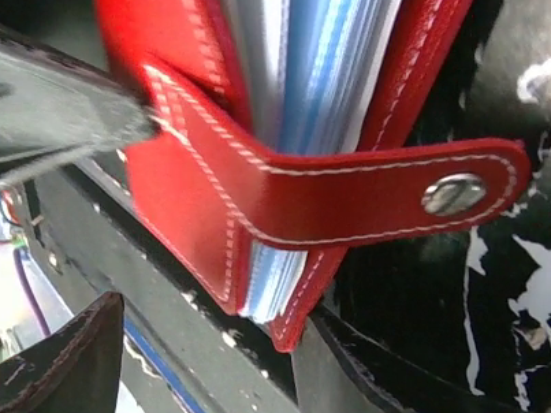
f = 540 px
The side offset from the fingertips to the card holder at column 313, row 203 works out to 1.8 centimeters right.
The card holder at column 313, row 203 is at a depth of 8.9 centimeters.
